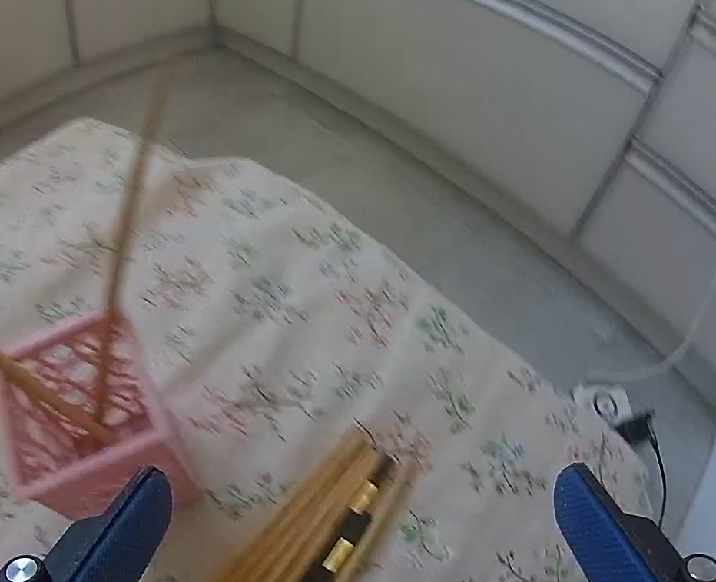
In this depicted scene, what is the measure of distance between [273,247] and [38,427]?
9.04 inches

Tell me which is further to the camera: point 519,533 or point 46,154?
point 46,154

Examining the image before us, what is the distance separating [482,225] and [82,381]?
0.760 m

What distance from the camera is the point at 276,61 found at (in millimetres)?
1079

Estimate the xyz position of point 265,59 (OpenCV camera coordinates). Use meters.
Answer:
(-0.237, -0.600, 1.106)

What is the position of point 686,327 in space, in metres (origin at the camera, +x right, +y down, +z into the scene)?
(0.516, 0.044, 0.616)

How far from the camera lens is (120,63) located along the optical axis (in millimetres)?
1061

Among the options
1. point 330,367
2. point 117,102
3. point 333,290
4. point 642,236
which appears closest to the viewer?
point 330,367

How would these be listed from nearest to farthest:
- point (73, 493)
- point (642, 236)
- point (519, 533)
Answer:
point (73, 493), point (519, 533), point (642, 236)

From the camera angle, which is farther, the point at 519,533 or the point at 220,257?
the point at 220,257

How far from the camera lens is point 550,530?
256mm

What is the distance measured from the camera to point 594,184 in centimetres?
64.7

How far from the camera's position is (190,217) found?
1.284ft

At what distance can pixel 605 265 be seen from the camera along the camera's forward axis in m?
0.697

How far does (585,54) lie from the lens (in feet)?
1.809

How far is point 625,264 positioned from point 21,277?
777 mm

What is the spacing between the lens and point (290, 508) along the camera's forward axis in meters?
0.246

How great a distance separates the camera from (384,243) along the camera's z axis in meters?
0.785

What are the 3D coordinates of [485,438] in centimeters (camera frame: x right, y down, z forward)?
(8.5, 9.6, 29.5)

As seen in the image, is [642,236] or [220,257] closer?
[220,257]

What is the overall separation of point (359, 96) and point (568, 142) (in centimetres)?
48.3

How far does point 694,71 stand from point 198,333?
2.077ft

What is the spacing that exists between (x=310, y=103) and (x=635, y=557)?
112.6cm
